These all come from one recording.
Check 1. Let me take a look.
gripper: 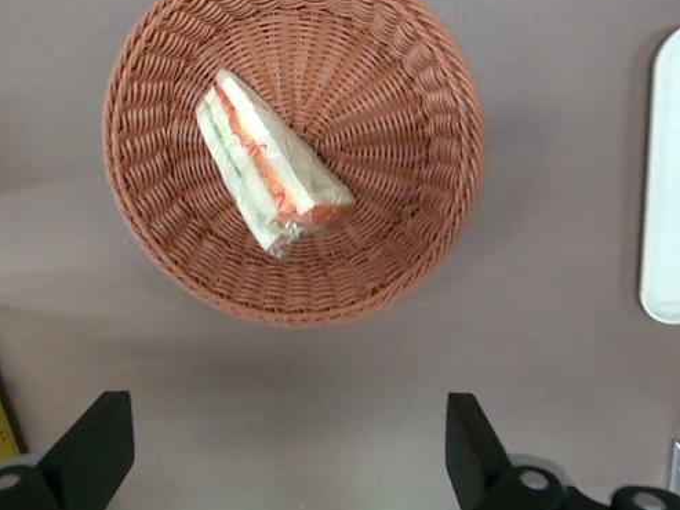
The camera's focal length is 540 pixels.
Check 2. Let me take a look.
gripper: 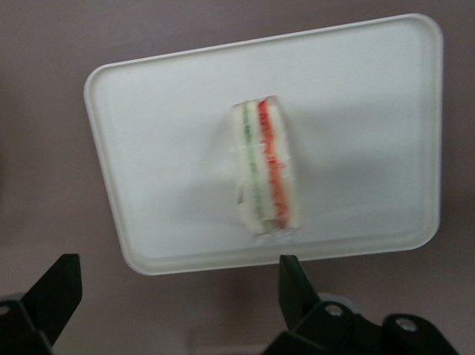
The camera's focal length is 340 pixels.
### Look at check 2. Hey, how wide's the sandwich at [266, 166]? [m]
about 0.054 metres

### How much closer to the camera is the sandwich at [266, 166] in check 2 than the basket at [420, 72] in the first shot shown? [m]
0.084 metres

